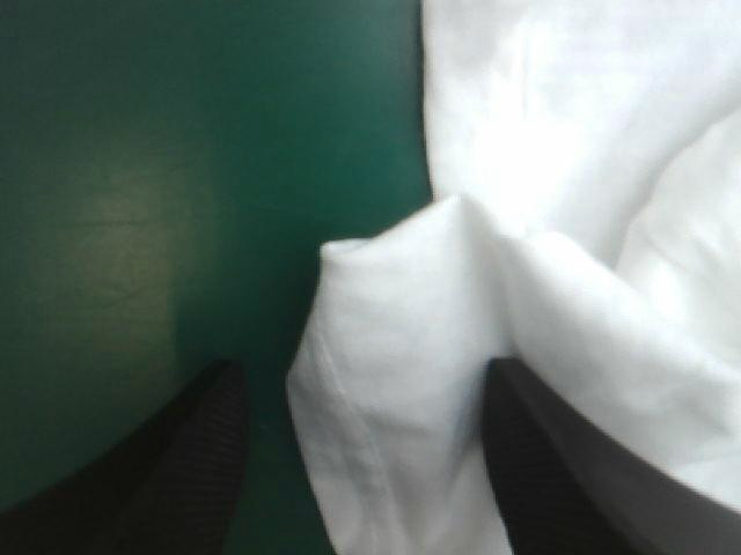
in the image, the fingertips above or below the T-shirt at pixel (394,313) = below
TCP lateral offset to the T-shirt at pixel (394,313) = right 0.004 meters
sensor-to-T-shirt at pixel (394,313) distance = 0.108 meters
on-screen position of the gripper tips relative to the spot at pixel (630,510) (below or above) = above
